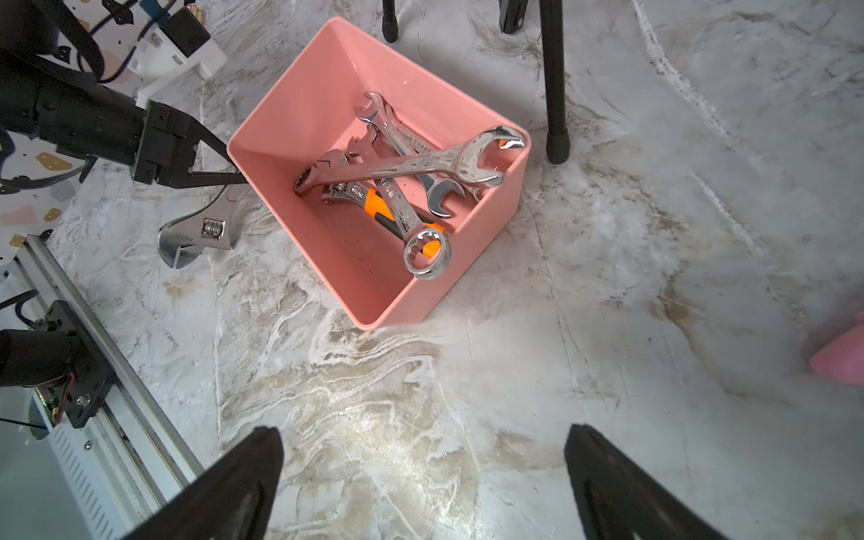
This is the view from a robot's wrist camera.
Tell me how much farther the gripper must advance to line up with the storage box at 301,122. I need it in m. 0.269
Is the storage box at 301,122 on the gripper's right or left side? left
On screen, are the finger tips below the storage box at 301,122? yes
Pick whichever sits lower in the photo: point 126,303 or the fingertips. the fingertips
